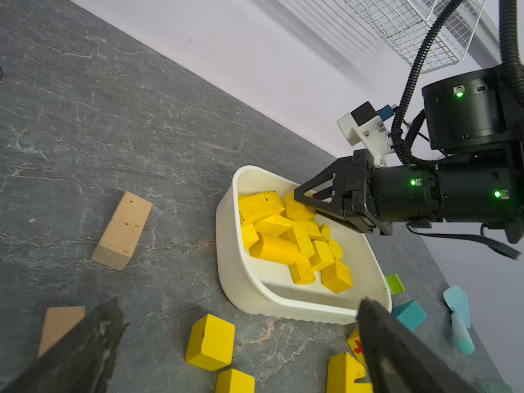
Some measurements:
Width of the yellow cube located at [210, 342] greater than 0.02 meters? yep
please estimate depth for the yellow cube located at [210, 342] I'd estimate 0.225 meters.
